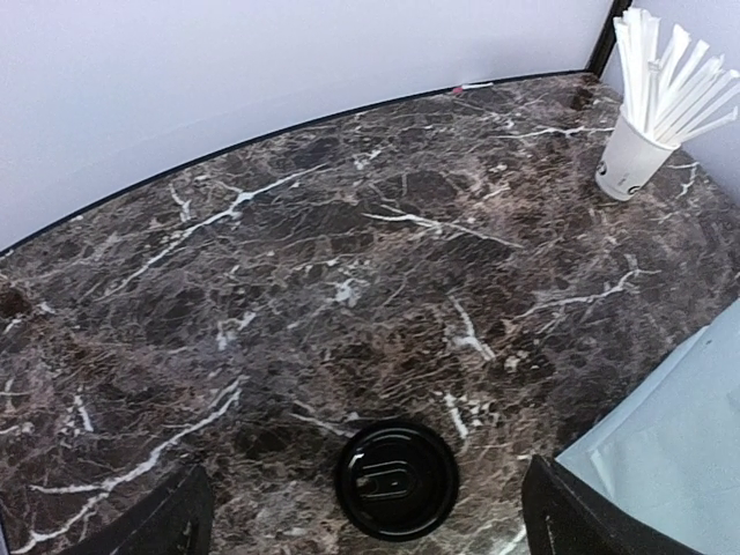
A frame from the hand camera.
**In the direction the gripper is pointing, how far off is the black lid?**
Counting only the direction the gripper points, the black lid is ahead of the jaw tips by 0.125 meters.

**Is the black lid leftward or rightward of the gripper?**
To grasp the black lid, the jaws have to slide right.

